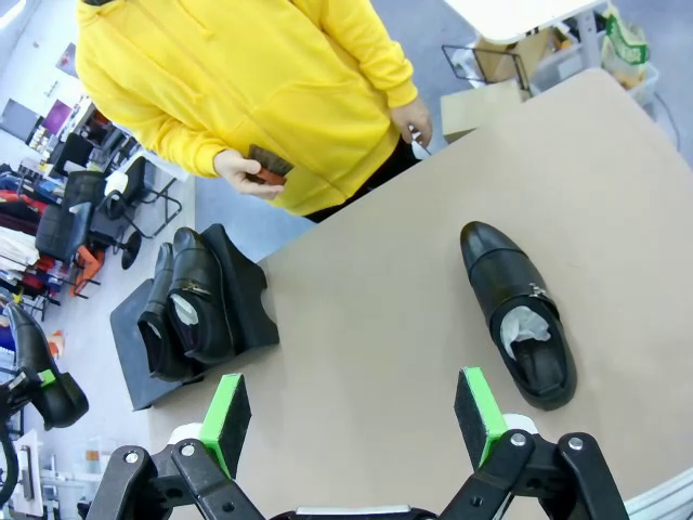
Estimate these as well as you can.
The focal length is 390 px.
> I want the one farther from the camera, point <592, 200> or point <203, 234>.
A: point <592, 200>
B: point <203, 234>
B
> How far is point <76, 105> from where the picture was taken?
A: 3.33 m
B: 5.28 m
A
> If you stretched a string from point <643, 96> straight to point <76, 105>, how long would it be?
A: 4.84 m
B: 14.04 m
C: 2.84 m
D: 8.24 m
A
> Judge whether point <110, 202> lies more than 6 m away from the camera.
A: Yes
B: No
B
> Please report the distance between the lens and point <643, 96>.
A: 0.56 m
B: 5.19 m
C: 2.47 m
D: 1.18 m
D
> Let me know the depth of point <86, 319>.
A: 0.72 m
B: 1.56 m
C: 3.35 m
C
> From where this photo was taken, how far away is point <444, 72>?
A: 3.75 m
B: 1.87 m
B
